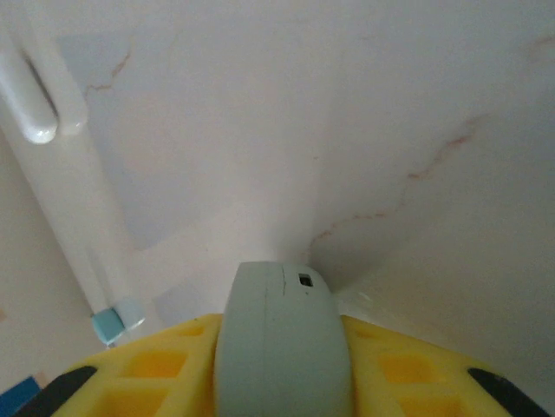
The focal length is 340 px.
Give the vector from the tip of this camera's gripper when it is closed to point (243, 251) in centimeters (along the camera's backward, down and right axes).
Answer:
(-3.6, -1.7, -1.4)

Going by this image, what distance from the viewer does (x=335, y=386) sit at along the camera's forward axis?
6.3cm

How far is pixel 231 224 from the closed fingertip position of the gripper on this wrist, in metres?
0.05

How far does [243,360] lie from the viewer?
65mm

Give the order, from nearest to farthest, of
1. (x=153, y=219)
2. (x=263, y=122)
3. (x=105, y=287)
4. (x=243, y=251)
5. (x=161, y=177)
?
(x=263, y=122)
(x=243, y=251)
(x=161, y=177)
(x=153, y=219)
(x=105, y=287)

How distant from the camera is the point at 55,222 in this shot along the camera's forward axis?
49.1cm

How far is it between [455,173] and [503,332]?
34 mm

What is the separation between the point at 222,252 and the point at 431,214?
93 mm

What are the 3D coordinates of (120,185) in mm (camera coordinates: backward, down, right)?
(-204, -14, -94)

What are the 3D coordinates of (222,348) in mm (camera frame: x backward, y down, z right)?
(-68, 28, -11)

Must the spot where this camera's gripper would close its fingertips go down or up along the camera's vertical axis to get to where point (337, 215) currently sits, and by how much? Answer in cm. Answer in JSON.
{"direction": "up", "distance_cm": 3.2}

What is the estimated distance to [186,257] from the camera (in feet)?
0.57

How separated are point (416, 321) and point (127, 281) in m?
0.28

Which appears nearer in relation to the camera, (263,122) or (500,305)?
(500,305)

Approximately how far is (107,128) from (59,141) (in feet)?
0.41

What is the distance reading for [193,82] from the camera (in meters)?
0.11

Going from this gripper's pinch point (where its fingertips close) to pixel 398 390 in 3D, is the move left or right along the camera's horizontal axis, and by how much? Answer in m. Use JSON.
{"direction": "right", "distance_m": 0.019}

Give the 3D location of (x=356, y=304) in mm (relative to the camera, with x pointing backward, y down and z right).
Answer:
(-96, 27, 23)

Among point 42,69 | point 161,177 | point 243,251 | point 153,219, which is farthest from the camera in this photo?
point 42,69

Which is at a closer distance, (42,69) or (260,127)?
(260,127)

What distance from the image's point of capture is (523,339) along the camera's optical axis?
2.58 inches

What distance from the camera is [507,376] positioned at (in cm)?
7.1

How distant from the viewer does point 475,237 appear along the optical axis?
6.4 cm

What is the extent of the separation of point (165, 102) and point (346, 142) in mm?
79

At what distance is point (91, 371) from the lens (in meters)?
0.06

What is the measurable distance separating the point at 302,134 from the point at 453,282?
0.157 ft

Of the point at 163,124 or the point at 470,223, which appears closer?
the point at 470,223
